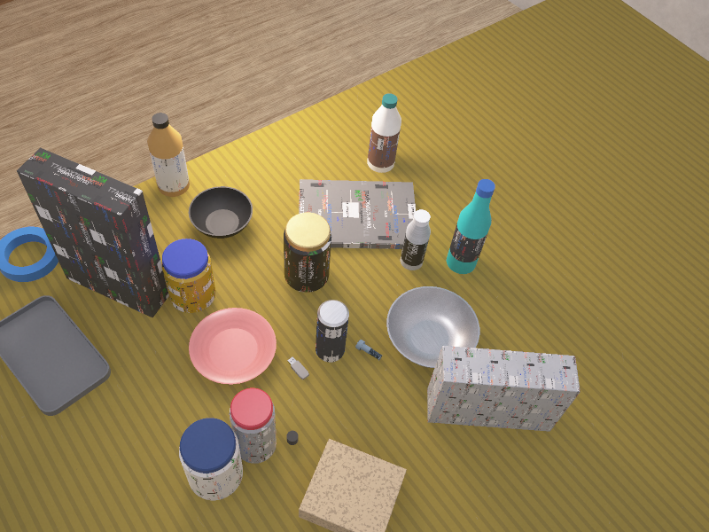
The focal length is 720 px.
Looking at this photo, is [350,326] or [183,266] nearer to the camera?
[183,266]

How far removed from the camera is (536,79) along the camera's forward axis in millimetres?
1772

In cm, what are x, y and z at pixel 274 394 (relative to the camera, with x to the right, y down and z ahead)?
(-13.9, 22.2, 124.8)

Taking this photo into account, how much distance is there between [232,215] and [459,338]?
1.696 feet

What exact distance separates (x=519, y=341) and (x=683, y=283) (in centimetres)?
38.4

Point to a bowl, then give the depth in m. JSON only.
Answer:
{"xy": [221, 212], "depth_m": 1.462}

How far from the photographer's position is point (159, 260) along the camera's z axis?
1.25m

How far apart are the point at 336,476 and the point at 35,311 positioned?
2.059ft

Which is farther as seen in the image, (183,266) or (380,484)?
(183,266)

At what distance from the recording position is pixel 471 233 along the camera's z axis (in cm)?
131.4

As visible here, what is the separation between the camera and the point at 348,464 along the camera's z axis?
3.744 ft

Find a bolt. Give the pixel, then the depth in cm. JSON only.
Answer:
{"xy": [368, 349], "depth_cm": 129.4}

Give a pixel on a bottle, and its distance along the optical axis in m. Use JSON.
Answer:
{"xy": [416, 241], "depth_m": 1.341}

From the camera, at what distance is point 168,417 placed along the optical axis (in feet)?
3.97

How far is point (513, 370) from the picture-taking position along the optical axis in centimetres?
112.5

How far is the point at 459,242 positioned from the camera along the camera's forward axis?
1352mm

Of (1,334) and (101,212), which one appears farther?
(1,334)

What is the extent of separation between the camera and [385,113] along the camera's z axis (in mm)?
1438

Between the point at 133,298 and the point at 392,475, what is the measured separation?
0.55 m

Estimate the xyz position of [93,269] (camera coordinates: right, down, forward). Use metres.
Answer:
(-0.459, 0.005, 1.264)
